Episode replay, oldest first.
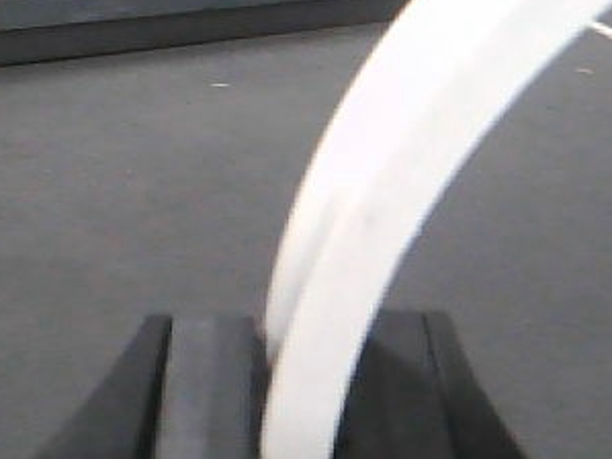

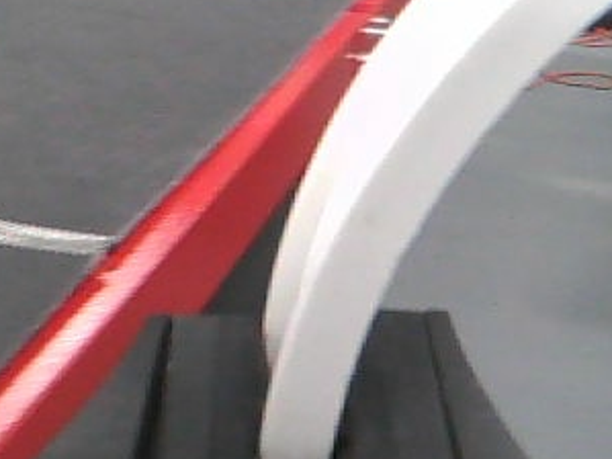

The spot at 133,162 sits 842mm from the camera.
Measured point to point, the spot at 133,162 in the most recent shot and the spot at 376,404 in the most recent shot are 761mm apart.
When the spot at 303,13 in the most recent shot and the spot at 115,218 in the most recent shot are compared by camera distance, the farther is the spot at 303,13 in the most recent shot.
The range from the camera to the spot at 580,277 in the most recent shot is 2974mm.
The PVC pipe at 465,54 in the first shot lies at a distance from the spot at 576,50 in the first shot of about 1086mm.
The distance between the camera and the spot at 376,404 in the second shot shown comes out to 99mm.
